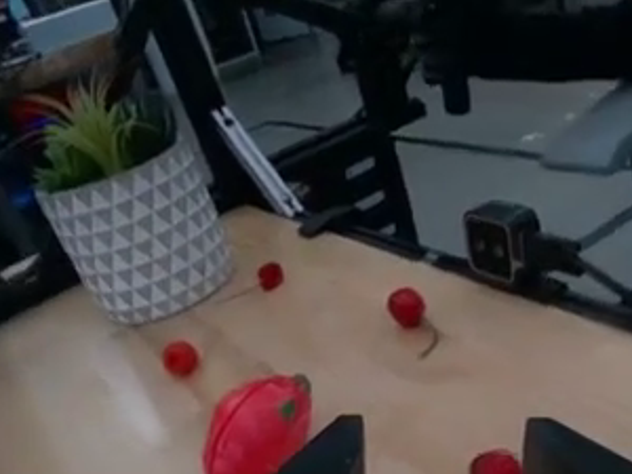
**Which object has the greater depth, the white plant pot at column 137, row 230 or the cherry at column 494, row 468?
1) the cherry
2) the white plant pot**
2) the white plant pot

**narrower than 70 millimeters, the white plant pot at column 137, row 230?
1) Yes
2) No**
2) No

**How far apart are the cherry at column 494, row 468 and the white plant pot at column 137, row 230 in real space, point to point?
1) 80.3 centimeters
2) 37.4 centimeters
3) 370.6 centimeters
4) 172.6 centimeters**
2) 37.4 centimeters

